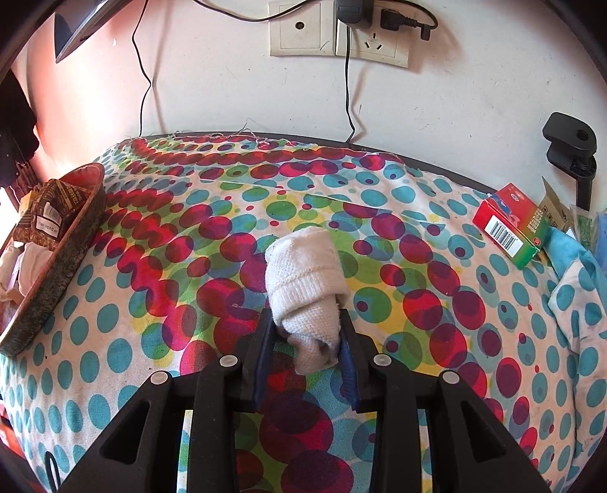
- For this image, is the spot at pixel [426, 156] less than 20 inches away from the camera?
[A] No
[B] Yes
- B
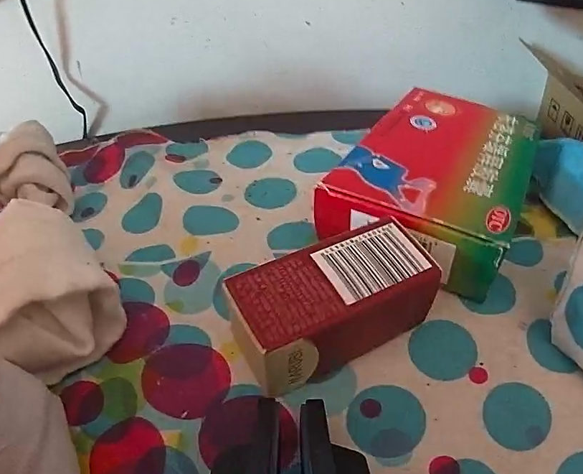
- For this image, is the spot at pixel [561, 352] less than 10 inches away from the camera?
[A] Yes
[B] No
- A
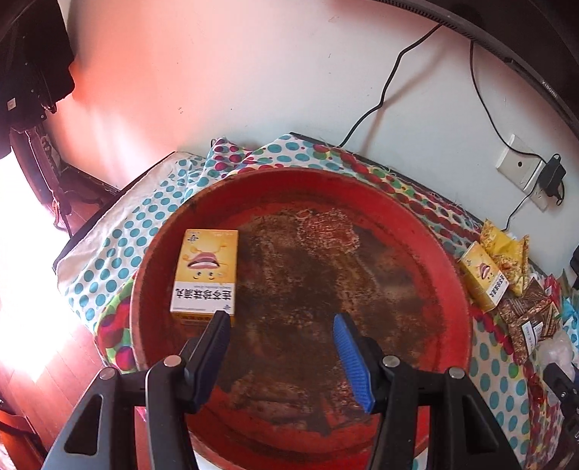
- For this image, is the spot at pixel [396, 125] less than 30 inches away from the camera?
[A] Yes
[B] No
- A
